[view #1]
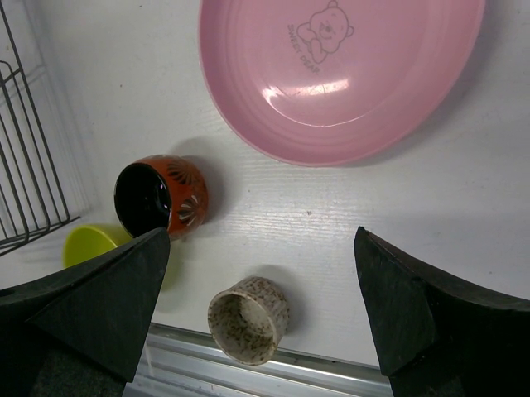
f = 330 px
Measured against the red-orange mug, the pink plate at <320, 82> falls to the right in the image.
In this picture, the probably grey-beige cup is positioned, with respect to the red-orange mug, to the right.
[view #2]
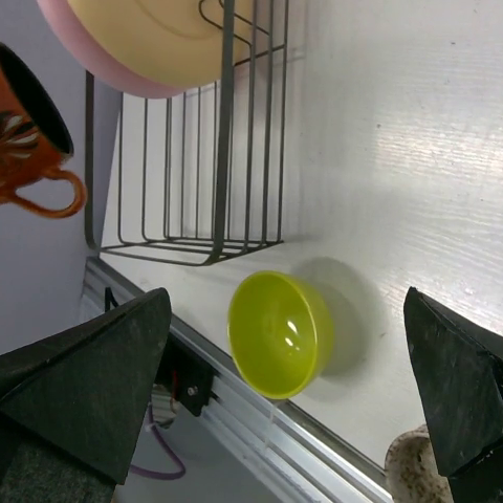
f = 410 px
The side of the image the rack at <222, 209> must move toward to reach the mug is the left.
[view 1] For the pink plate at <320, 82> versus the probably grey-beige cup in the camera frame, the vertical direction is up.
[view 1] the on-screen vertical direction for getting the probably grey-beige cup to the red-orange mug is up
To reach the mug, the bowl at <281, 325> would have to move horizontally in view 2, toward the left.
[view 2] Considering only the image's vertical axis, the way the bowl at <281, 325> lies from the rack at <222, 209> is down.
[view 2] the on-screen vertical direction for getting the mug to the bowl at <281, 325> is down
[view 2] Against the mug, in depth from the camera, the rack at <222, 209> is farther.
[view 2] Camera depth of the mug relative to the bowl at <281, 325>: closer.
